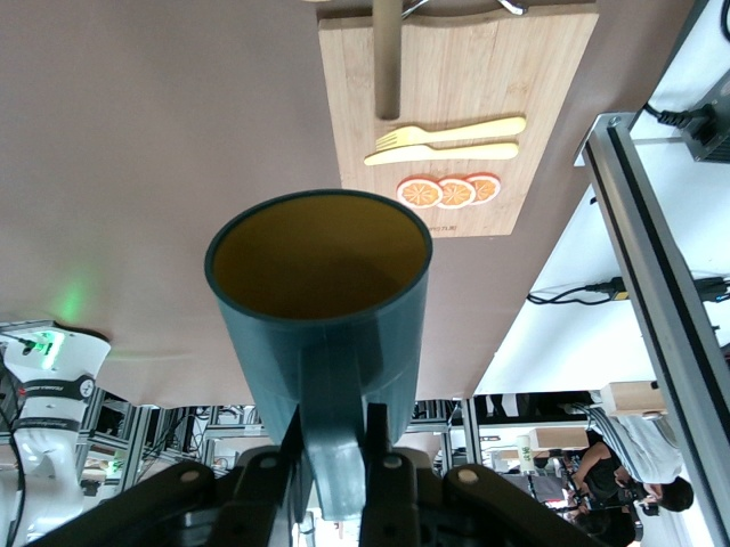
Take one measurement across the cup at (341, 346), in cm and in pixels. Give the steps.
Real span ~ 6.8 cm
Endpoints: (248, 383), (422, 316)
Span in the image = sqrt((422 - 248)**2 + (383 - 316)**2) = 186 px
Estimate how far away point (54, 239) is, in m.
0.67
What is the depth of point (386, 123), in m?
0.46
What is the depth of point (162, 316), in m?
0.91
